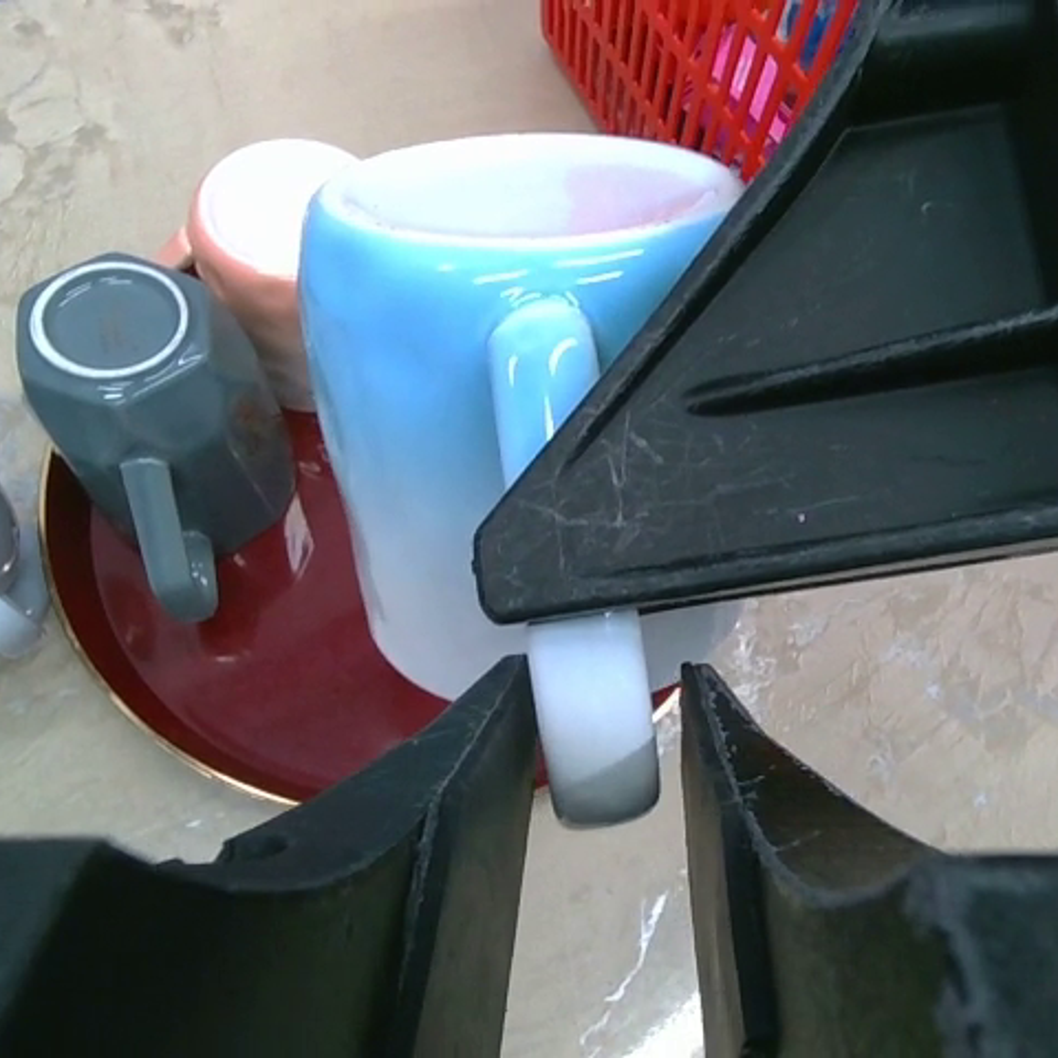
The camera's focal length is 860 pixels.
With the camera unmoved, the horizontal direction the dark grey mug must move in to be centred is right.
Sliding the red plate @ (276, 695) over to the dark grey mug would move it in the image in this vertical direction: up.
